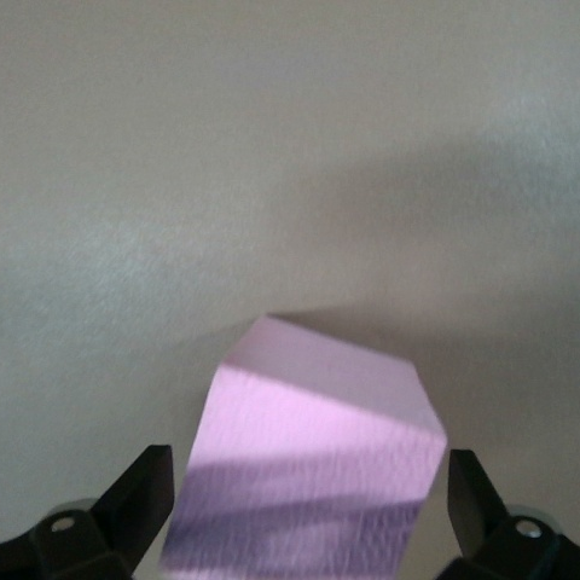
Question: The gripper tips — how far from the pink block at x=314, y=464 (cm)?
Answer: ~5.2 cm

